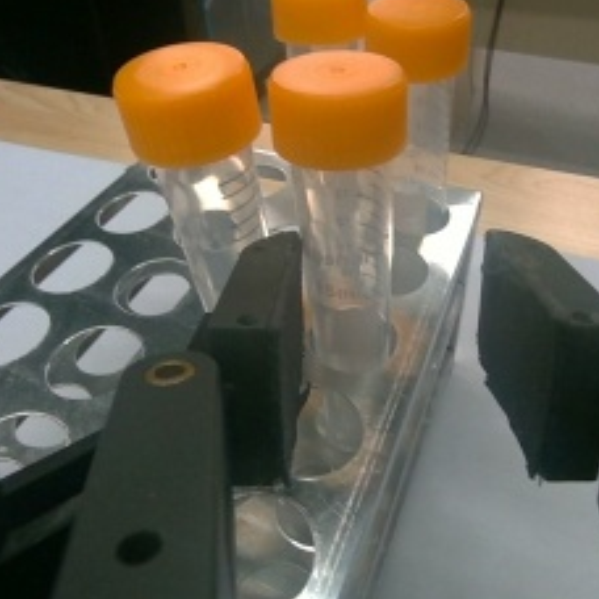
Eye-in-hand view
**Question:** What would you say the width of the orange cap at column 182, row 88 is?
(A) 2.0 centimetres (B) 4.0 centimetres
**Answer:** (A) 2.0 centimetres

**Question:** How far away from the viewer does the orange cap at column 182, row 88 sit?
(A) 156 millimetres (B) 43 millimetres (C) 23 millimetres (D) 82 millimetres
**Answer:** (D) 82 millimetres

